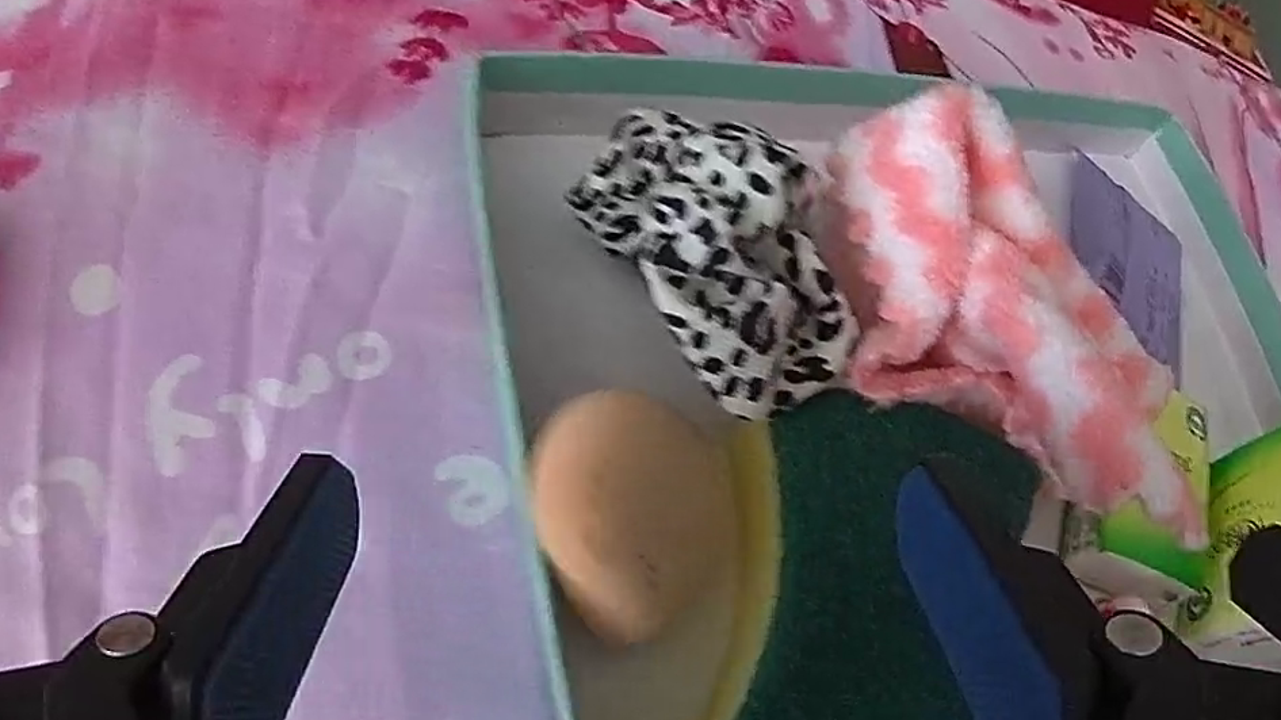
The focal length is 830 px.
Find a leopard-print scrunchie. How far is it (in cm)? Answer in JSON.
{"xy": [733, 249], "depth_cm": 15.2}
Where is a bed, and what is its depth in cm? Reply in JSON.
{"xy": [192, 154], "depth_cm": 19.6}
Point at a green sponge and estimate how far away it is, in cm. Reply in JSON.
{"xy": [844, 670], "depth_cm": 14.2}
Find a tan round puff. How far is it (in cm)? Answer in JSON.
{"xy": [626, 509], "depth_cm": 14.7}
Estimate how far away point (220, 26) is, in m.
0.220
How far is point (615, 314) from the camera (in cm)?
20.6
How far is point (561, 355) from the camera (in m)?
0.196
